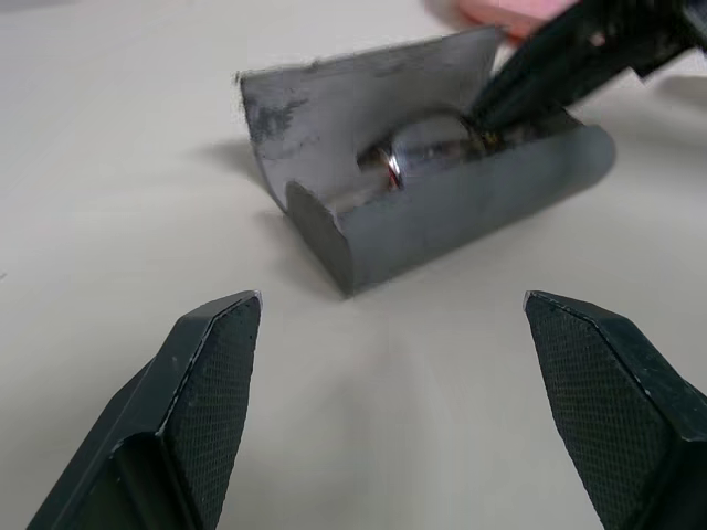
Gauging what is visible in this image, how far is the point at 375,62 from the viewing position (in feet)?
0.671

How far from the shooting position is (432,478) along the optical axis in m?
0.122

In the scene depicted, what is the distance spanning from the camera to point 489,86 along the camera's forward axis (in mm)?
202

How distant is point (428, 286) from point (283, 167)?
0.091 m

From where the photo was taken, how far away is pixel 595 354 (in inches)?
2.90

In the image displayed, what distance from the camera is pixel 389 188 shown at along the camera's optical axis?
0.210 metres

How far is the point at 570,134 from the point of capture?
0.197 meters

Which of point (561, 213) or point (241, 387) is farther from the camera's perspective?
point (561, 213)

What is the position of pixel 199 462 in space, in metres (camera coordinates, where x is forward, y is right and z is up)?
(0.064, -0.023, -0.029)

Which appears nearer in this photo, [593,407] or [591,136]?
[593,407]

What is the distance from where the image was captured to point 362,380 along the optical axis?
0.474ft

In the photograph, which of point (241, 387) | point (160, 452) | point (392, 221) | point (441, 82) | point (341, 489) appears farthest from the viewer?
point (441, 82)

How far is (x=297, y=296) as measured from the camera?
0.554 ft

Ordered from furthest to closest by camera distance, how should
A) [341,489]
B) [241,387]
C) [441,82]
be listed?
[441,82] > [341,489] > [241,387]

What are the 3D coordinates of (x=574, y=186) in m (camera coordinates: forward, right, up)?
(0.203, 0.104, 0.038)

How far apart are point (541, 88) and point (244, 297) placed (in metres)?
0.167

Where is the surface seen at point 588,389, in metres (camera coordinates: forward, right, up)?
(0.076, 0.041, -0.022)

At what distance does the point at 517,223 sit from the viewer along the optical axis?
203 mm

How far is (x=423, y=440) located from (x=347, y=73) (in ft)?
0.527

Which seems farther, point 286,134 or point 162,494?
point 286,134

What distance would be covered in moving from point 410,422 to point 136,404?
93mm

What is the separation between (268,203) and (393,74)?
0.288 ft
